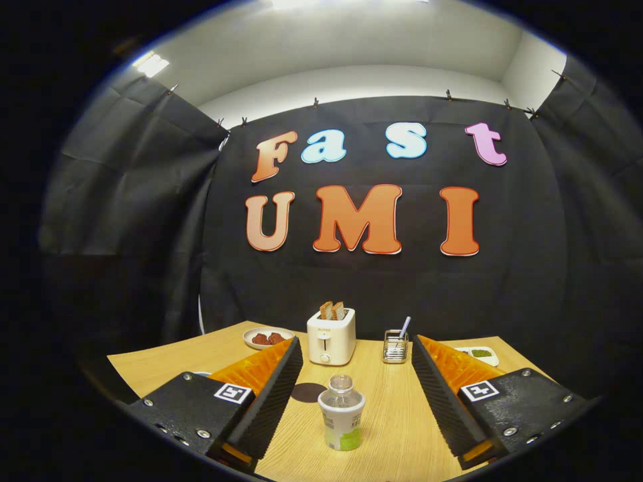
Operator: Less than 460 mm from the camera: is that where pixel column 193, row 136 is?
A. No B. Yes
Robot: A
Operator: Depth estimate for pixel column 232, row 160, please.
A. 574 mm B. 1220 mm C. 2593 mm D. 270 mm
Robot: B
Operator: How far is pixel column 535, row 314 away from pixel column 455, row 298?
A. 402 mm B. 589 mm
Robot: A
